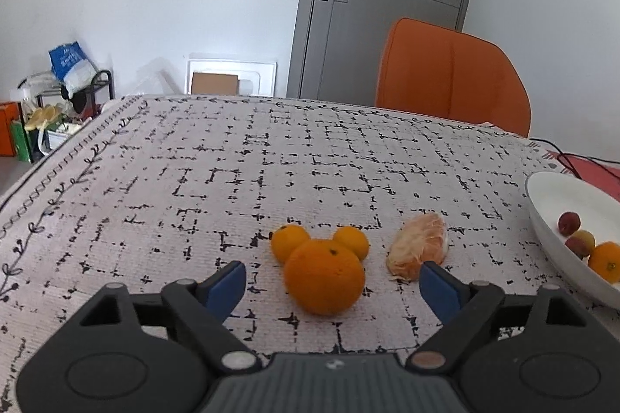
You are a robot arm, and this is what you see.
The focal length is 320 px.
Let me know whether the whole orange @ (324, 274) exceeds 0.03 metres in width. yes
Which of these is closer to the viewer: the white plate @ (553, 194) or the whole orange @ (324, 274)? whole orange
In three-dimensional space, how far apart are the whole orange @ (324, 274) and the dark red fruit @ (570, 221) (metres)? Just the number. 0.254
